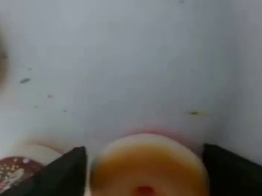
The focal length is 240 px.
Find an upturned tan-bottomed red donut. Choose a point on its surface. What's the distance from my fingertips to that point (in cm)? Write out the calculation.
Where the fingertips would meet: at (143, 151), depth ~ 11.0 cm
Upturned tan-bottomed red donut: at (147, 184), depth ~ 9.2 cm
Ahead = object depth - fingertip depth = 9.2 - 11.0 = -1.8 cm
Right of the fingertips ~ 0.0 cm
Down from the fingertips ~ 1.0 cm
Distance = sqrt(ahead**2 + right**2 + down**2) = sqrt((-1.8)**2 + 0.0**2 + 1.0**2) = 2.1 cm
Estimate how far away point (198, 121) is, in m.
0.10
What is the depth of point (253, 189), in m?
0.07
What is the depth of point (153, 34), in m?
0.09
